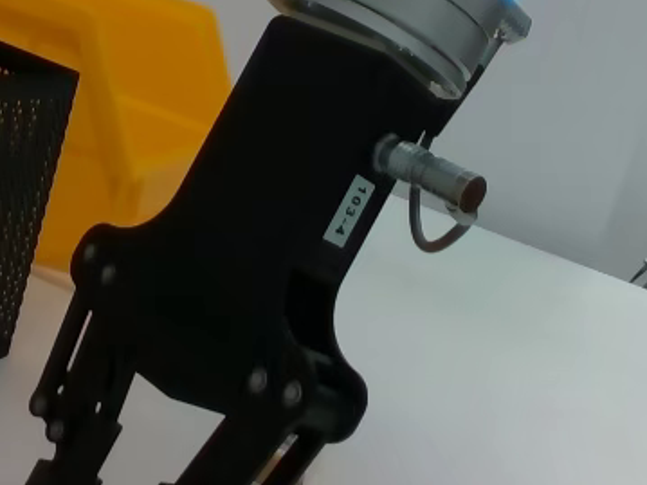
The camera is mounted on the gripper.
[INFO] spatial distance pixel [543, 18] to pixel [220, 283] (cm): 62.7
[INFO] est. distance pixel [386, 26] to pixel [100, 103] (cm): 23.8
[INFO] measured depth of pixel [300, 92] (cm): 25.0
[INFO] depth difference (pixel [157, 204] farther than pixel [220, 283]) (cm): 25.9
[INFO] dist pixel [300, 92] to pixel [242, 20] (cm): 65.4
[INFO] depth at pixel [100, 103] (cm): 45.6
[INFO] depth to pixel [543, 18] (cm): 82.3
[INFO] viewer distance to pixel [386, 26] (cm): 24.3
